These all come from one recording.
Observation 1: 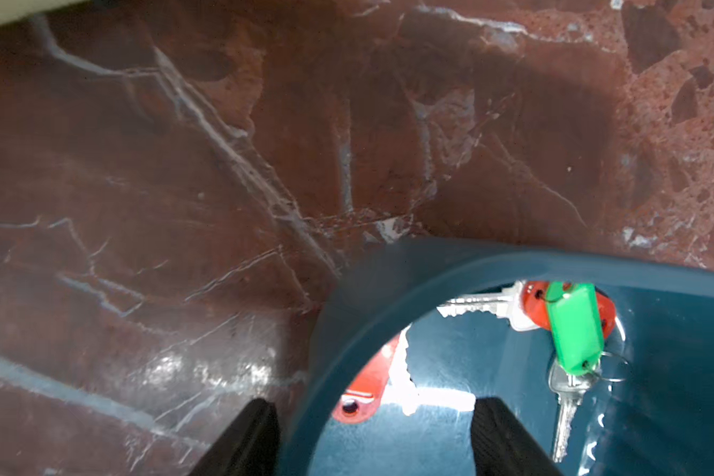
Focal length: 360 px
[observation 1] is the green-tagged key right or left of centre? right
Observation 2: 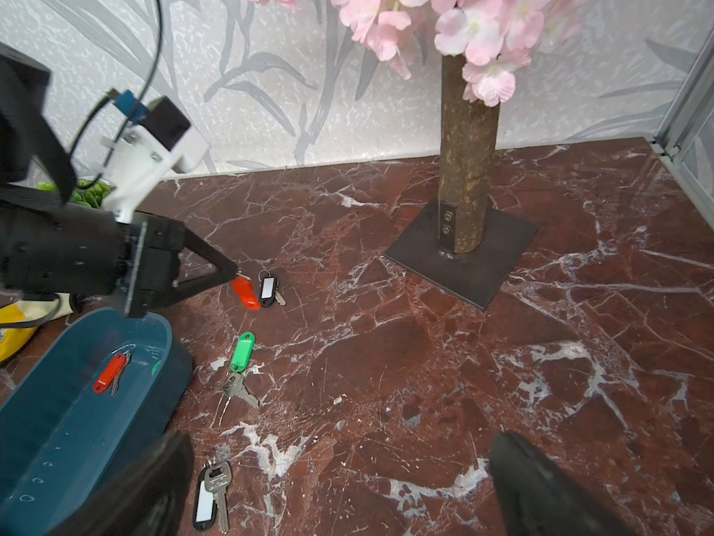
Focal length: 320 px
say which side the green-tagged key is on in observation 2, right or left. left
